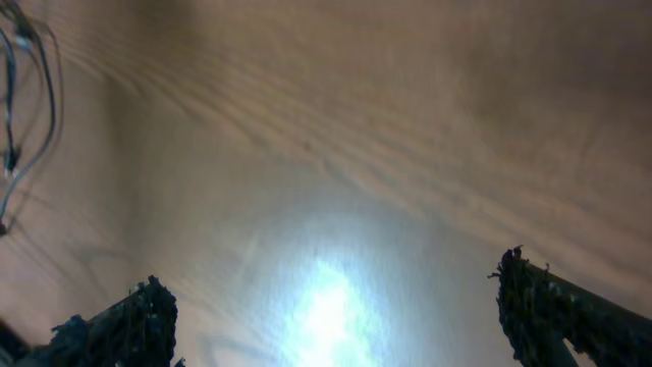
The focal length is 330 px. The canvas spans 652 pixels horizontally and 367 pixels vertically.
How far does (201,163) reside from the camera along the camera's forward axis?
0.35 m

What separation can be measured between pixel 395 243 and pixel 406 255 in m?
0.01

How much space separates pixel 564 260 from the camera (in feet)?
0.78

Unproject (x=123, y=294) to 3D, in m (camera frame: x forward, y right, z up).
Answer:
(0.392, -0.238, -0.134)

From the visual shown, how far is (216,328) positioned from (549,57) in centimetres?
38.5

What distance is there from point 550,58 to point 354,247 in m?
0.21

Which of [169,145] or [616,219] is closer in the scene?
[616,219]

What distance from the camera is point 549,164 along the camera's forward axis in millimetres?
240

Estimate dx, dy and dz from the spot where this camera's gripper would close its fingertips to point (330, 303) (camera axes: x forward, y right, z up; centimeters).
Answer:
(20.6, 0.7, -7.6)

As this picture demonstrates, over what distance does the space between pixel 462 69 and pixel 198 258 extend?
311mm

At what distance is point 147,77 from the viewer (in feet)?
1.23

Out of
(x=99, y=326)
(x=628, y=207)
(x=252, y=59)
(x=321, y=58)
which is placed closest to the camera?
(x=99, y=326)

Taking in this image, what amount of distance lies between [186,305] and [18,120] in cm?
36.8

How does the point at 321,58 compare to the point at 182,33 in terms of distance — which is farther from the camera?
the point at 182,33

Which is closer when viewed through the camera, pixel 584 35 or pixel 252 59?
pixel 584 35

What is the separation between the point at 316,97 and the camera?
303 mm

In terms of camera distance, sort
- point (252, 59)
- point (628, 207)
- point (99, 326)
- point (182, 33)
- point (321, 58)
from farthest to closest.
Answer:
point (182, 33), point (252, 59), point (321, 58), point (628, 207), point (99, 326)

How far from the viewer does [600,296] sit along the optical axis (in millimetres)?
230

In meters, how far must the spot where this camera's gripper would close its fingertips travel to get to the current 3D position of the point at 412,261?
0.20

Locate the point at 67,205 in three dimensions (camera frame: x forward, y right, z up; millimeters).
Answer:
(425, -331, -31)

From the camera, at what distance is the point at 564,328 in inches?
2.81

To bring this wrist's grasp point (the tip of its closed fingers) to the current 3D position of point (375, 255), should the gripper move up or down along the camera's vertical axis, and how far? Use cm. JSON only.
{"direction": "down", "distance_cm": 2.9}

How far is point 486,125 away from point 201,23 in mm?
298

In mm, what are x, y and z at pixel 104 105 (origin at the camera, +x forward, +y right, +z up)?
(400, -266, 93)

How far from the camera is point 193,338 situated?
1.171 feet

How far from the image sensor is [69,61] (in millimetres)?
421

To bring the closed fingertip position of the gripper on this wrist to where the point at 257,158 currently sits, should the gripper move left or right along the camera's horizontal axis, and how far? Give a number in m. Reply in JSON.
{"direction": "left", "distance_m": 0.064}
